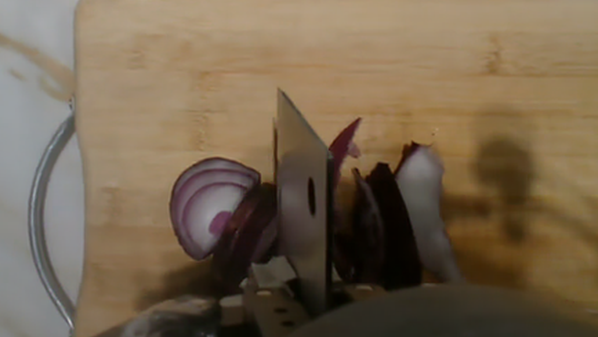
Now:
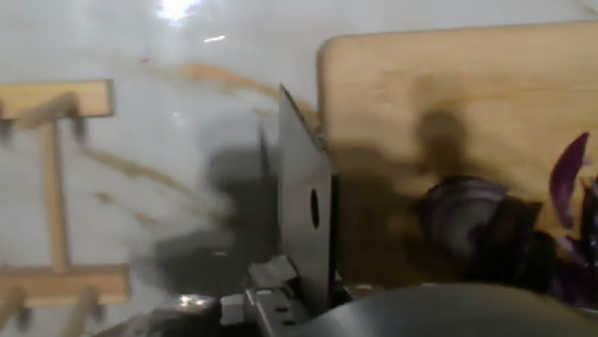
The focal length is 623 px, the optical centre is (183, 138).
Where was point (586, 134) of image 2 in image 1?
[358, 120]
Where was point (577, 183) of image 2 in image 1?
[346, 174]
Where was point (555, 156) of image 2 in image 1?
[327, 142]
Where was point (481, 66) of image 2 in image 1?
[245, 36]
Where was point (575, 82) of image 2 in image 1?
[349, 60]
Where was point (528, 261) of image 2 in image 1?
[267, 256]
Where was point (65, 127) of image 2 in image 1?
out of view
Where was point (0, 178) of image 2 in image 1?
out of view
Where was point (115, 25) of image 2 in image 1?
out of view
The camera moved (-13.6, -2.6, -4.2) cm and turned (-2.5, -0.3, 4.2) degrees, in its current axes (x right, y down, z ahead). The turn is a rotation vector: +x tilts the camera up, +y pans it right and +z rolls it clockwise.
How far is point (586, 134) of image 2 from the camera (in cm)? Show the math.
Match in image 1: (358, 120)
Lens distortion: small
Without the rotation = (358, 120) rotated by (2.5, 0.3, -4.2) degrees = (359, 80)
Parallax in x = 359 − 586 = -227 px
Pixels from centre = 359 − 183 = 176 px
Depth = (focal length × move right − pixels from centre × move ahead) ÷ parallax = (623 × (-13.6) − 176 × (-4.2)) ÷ (-227) = (-8472.8 − (-739.2)) ÷ (-227) = -7733.6 ÷ (-227) = 34.1 cm
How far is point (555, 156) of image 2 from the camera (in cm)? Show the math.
Match in image 1: (327, 142)
Lens distortion: small
Without the rotation = (327, 142) rotated by (2.5, 0.3, -4.2) degrees = (329, 104)
Parallax in x = 329 − 555 = -226 px
Pixels from centre = 329 − 183 = 146 px
Depth = (focal length × move right − pixels from centre × move ahead) ÷ parallax = (623 × (-13.6) − 146 × (-4.2)) ÷ (-226) = (-8472.8 − (-613.2)) ÷ (-226) = -7859.6 ÷ (-226) = 34.8 cm
